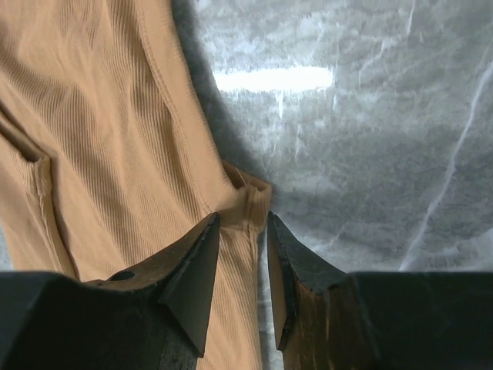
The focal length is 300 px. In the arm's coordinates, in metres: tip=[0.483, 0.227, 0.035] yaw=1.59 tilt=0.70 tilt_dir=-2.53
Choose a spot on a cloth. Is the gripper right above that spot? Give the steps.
Cloth: pixel (112, 167)
Spot straight below the gripper: (251, 213)
Gap right in the picture ≈ -0.102 m
Gap up in the picture ≈ 0.013 m
Picture right, in the arm's axes = (cos(yaw), sin(yaw)) = (cos(1.59), sin(1.59)) = (-0.019, 1.000)
Picture up, in the arm's axes = (-sin(yaw), cos(yaw)) = (-1.000, -0.019)
Move = gap right × picture right + gap up × picture up = -0.102 × (-0.019, 1.000) + 0.013 × (-1.000, -0.019) = (-0.011, -0.102) m
Goal = tip + move = (0.483, 0.227) + (-0.011, -0.102) = (0.472, 0.125) m
Distance to move = √((-0.011)² + (-0.102)²) = 0.103 m
Lined up (within 0.02 m)? 0.103 ≥ 0.02, so no
